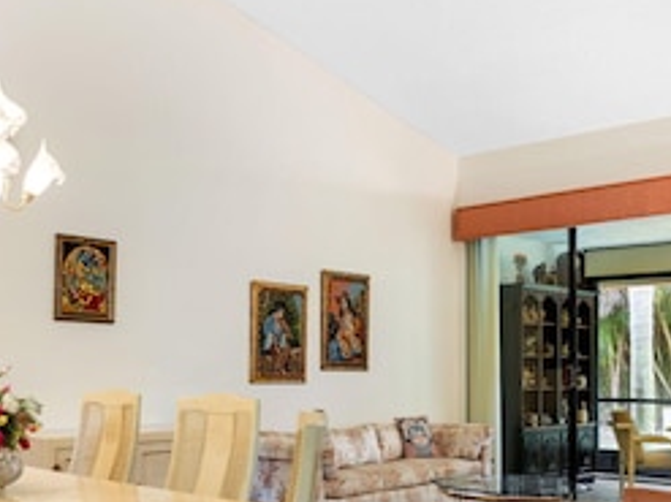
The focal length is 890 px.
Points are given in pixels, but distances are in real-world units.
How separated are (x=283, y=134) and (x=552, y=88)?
195cm

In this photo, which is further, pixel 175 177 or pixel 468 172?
pixel 468 172

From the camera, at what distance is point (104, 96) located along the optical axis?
560 centimetres

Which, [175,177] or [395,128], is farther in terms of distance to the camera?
[395,128]

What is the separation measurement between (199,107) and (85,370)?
2024mm

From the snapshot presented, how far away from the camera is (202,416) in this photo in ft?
11.6

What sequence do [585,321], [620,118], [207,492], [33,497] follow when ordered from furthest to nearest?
[585,321]
[620,118]
[207,492]
[33,497]

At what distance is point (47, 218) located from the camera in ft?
17.0

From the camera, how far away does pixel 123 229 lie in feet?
18.5

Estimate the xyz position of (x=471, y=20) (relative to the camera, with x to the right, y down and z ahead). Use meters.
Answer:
(0.82, -1.46, 6.28)

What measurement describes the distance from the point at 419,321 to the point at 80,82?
3766mm

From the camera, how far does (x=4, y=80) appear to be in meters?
5.06

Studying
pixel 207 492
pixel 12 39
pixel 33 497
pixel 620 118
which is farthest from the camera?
pixel 620 118

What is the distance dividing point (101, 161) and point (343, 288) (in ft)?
7.93

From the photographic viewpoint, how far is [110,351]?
545 cm

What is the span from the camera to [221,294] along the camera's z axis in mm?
6246

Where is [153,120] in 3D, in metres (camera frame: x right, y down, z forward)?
(-1.21, -0.85, 5.90)

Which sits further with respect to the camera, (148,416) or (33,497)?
(148,416)

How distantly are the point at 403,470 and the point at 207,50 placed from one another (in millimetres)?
3273

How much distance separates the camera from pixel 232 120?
21.2ft

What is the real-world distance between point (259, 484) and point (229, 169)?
2210mm

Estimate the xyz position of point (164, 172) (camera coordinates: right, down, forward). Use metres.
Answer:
(-1.14, -0.52, 5.93)

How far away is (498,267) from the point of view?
857 centimetres
